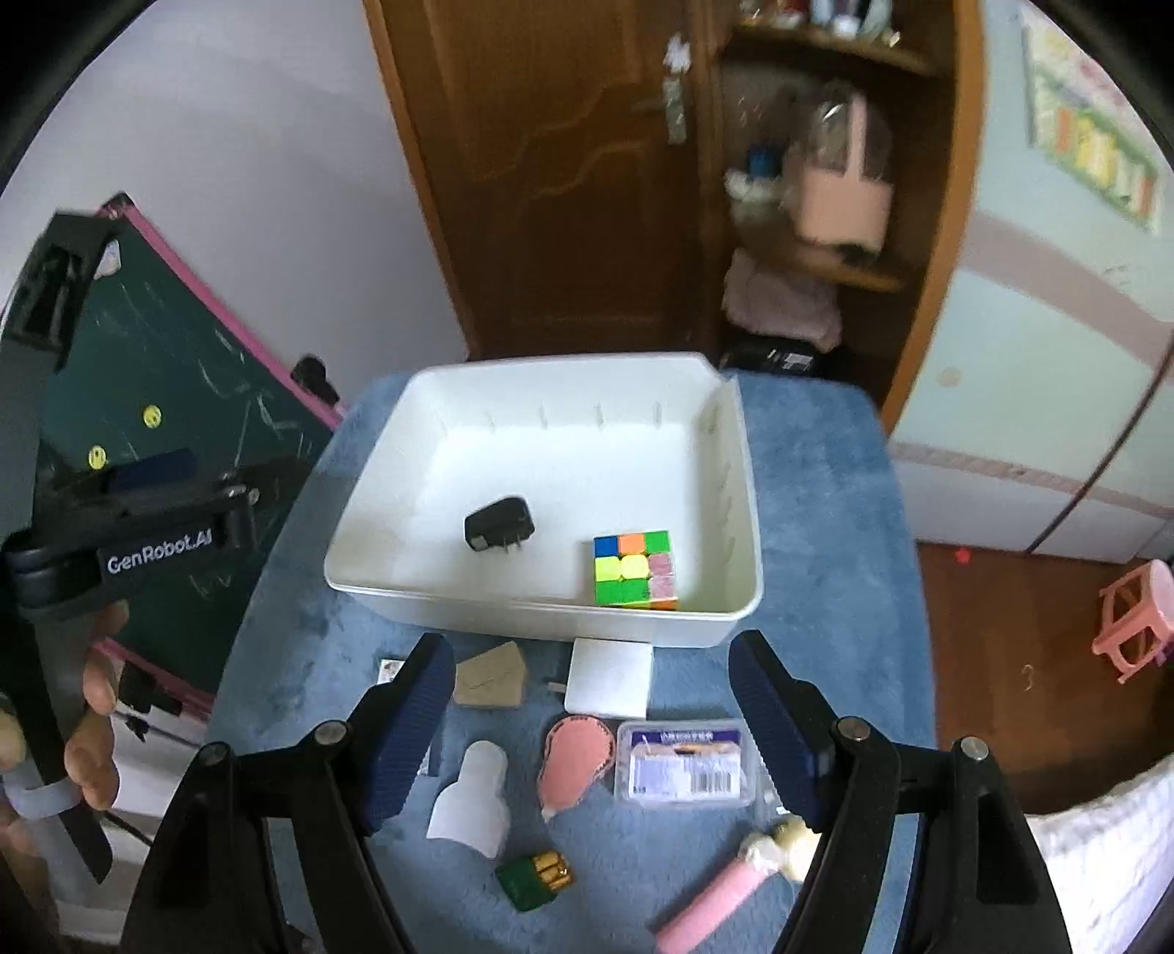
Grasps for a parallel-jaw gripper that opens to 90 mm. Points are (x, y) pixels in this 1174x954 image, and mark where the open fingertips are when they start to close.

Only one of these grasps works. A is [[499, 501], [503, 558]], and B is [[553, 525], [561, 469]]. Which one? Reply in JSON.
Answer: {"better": "A", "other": "misses"}

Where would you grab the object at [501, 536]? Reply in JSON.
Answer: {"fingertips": [[462, 543], [538, 512]]}

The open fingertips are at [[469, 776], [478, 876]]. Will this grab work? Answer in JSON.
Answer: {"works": false, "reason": "finger_hits_object"}

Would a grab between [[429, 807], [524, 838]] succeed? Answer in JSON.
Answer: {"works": true}

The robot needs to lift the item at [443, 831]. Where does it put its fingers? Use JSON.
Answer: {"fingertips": [[435, 782], [529, 810]]}

